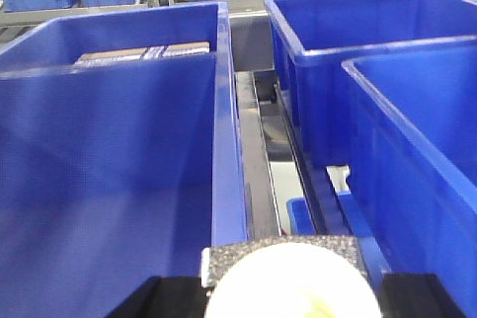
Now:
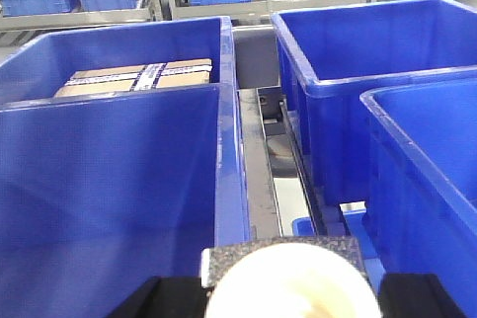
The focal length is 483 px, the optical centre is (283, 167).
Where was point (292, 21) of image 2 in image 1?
[285, 7]
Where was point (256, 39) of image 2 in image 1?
[252, 26]
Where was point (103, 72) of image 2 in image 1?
[108, 54]
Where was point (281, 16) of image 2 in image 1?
[275, 1]
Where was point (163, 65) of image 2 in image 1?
[164, 48]
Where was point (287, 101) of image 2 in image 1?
[280, 80]
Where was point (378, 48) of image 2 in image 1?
[366, 33]
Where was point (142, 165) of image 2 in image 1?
[147, 127]
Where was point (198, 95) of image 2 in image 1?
[197, 63]
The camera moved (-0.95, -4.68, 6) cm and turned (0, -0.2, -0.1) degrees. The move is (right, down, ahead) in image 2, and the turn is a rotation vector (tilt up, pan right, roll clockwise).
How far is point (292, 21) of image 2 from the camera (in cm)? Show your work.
Same point in image 1: (285, 7)
Lens distortion: small
Without the rotation = (285, 7) rotated by (0, 0.2, 0.1) degrees = (287, 7)
Shift in y = 7 - 21 = -14 px
Pixels from centre = 7 - 167 = -160 px
Depth = (focal length × move down - pixels from centre × move ahead) / shift = (483 × (-4.68) - (-160) × 6) / (-14) = (-2260.44 - (-960)) / (-14) = -1300.44 / (-14) = 92.9 cm
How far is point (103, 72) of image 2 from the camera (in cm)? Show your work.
Same point in image 1: (108, 54)
Lens distortion: small
Without the rotation = (108, 54) rotated by (0, 0.2, 0.1) degrees = (110, 54)
Shift in y = 54 - 72 = -18 px
Pixels from centre = 54 - 167 = -113 px
Depth = (focal length × move down - pixels from centre × move ahead) / shift = (483 × (-4.68) - (-113) × 6) / (-18) = (-2260.44 - (-678)) / (-18) = -1582.44 / (-18) = 87.9 cm
